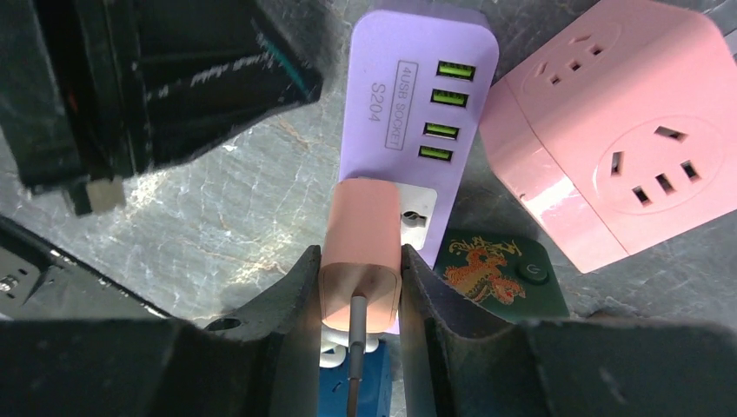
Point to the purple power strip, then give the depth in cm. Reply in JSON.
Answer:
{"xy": [418, 104], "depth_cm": 13.2}

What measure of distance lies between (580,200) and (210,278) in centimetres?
22.5

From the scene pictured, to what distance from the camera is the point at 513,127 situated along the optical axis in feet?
0.37

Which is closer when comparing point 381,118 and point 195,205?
point 381,118

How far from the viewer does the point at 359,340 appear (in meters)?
0.12

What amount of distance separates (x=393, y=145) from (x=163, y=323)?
0.382 ft

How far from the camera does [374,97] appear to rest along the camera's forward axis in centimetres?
13.3

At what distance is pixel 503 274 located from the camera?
169 millimetres

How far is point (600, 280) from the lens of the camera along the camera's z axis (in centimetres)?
20.5

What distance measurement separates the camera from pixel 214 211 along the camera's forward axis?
0.711 ft

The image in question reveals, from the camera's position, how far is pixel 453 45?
0.390 ft

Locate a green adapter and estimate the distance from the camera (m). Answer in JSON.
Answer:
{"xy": [492, 269], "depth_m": 0.171}

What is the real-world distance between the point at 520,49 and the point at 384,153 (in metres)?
0.07

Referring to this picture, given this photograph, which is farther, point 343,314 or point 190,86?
point 343,314

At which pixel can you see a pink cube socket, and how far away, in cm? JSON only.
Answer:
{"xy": [608, 130], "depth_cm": 9.9}

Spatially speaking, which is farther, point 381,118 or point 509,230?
point 509,230

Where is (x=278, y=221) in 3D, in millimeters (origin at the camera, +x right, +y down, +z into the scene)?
(-50, 6, 214)

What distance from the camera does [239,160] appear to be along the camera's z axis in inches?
7.61

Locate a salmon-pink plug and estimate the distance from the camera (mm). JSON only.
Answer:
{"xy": [361, 252], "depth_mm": 117}

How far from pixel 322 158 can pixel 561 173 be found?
0.11 m

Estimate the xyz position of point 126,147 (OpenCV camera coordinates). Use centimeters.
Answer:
(-5.8, -1.5, 9.1)
